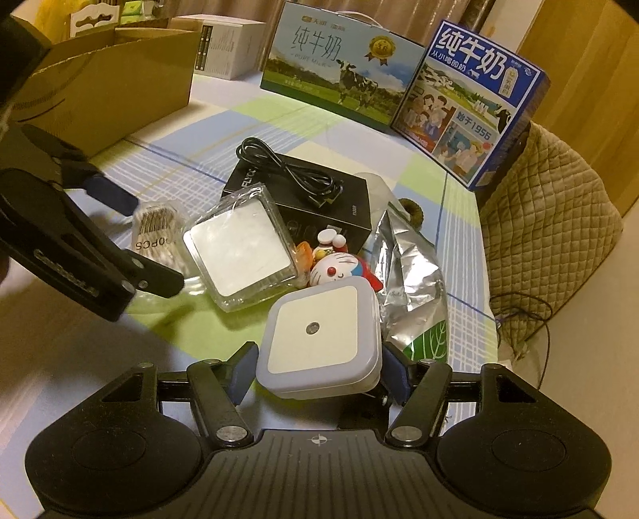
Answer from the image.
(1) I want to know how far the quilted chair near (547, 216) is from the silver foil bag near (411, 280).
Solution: About 564 millimetres
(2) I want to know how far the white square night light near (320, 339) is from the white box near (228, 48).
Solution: About 621 millimetres
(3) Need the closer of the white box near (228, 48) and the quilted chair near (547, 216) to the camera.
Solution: The white box
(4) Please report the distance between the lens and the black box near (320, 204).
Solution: About 236 millimetres
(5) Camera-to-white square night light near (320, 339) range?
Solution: About 132 millimetres
